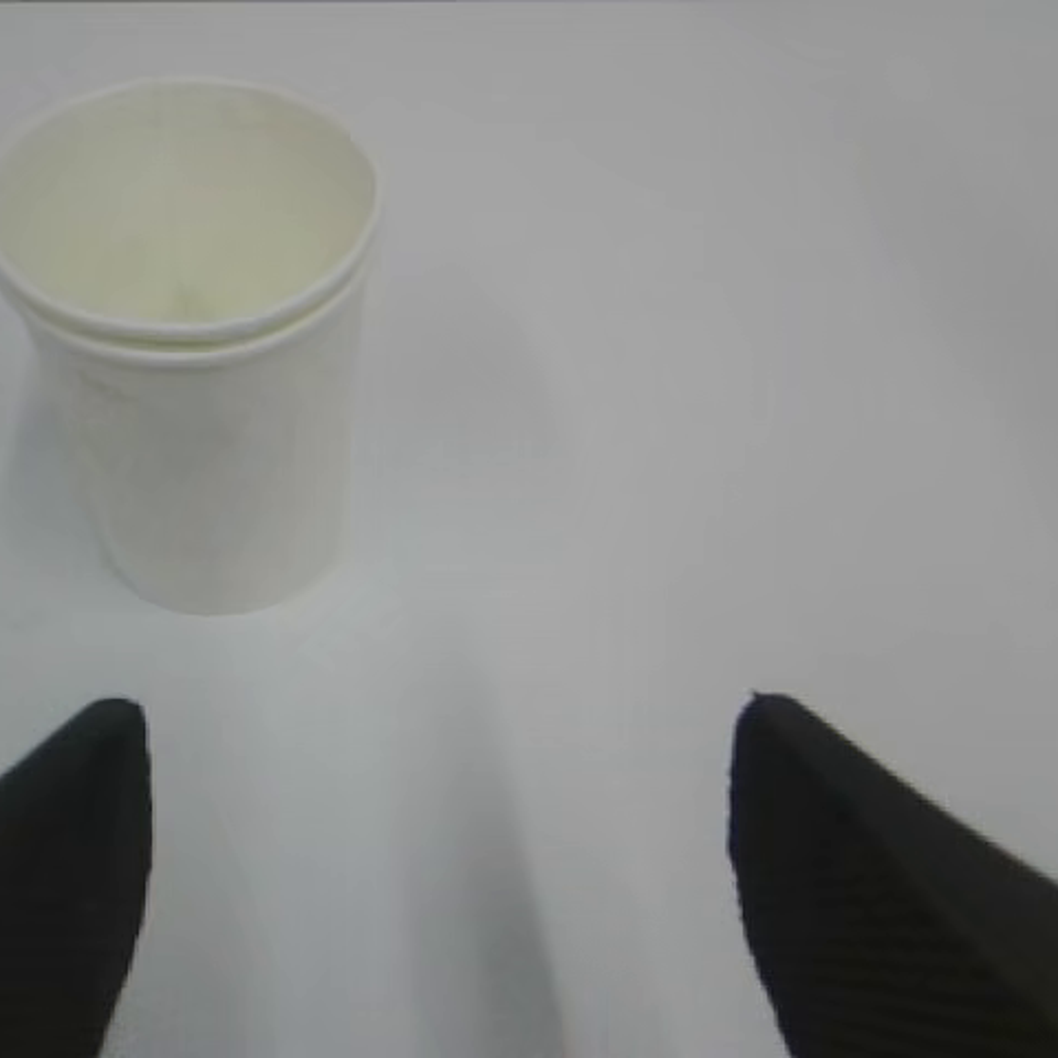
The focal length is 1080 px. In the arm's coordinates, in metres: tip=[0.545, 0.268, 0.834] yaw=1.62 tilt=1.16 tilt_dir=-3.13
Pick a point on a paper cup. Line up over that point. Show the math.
Paper cup: pixel (181, 353)
Going straight down, the gripper lands at: (392, 1036)
Offset right in the picture ≈ -0.040 m
Offset up in the picture ≈ 0.071 m
Picture right, in the arm's axes = (cos(yaw), sin(yaw)) = (cos(1.62), sin(1.62)) = (-0.049, 0.999)
Picture up, in the arm's axes = (-sin(yaw), cos(yaw)) = (-0.999, -0.049)
Move = offset right · picture right + offset up · picture up = -0.040 · (-0.049, 0.999) + 0.071 · (-0.999, -0.049) = (-0.069, -0.043) m
Target = tip + move = (0.545, 0.268) + (-0.069, -0.043) = (0.476, 0.225) m
Distance to move = √((-0.069)² + (-0.043)²) = 0.081 m
Lined up already (within 0.02 m)? 0.081 ≥ 0.02, so no
